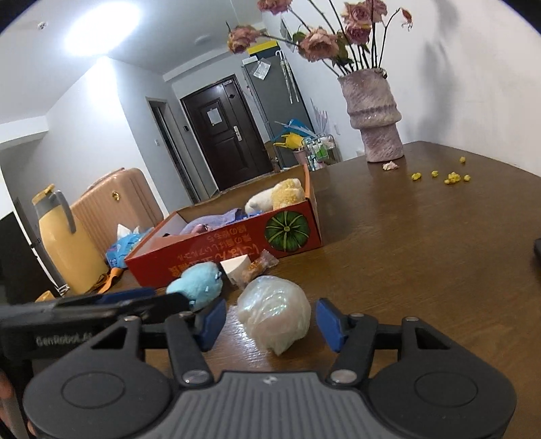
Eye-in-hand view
Any idea how far the spot at x=308, y=38 is from the spot at x=128, y=50? (Unit: meters) No need to be exact.
3.4 m
Any idea how far the spot at x=247, y=143 is from the spot at x=139, y=132? (Unit: meters) No need to be exact.
2.4 m
Any idea how far the spot at x=197, y=276 is from the spot at x=169, y=206? (Unit: meters) No need to be exact.
2.9 m
Which is further off, the spot at x=169, y=206 or the spot at x=396, y=227?
The spot at x=169, y=206
Estimate depth: the spot at x=197, y=276. (Unit: meters) No need to be exact.
0.3 m
Which object has the greater depth, the spot at x=139, y=132 or the spot at x=247, y=143?
The spot at x=247, y=143
How far does the spot at x=128, y=50 lie from the point of view of this shot? (Unit: meters) No need to be exact.
2.1 m
